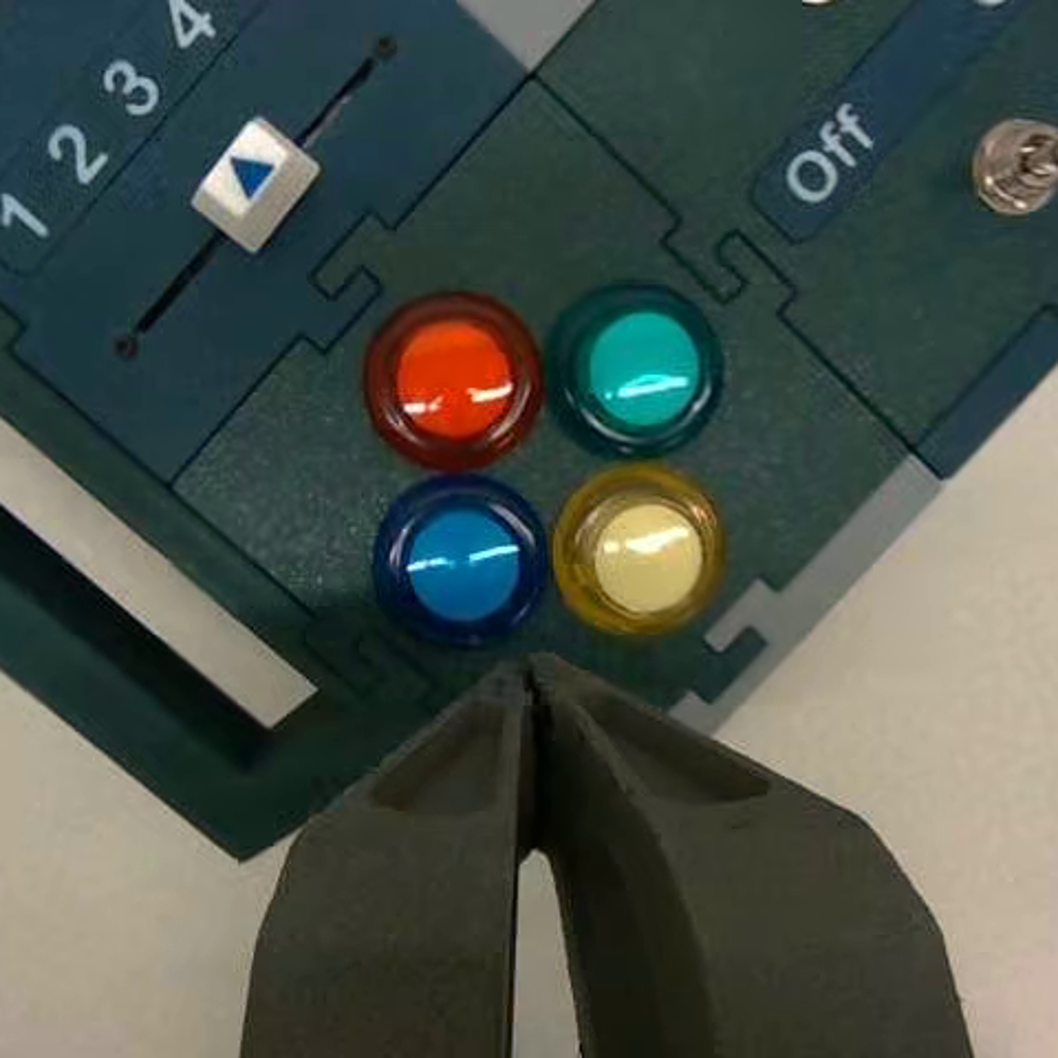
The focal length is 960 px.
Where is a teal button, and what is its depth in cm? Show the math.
Location: (644, 353)
Edges: (644, 311), (644, 428)
Apparent size = 428 − 311 = 117 px
Actual size ≈ 2.1 cm
Distance = focal length × actual size ÷ apparent size = 960 × 2.1 ÷ 117 = 17.2 cm
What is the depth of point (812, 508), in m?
0.184
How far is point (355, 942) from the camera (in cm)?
7.0
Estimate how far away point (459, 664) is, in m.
0.185
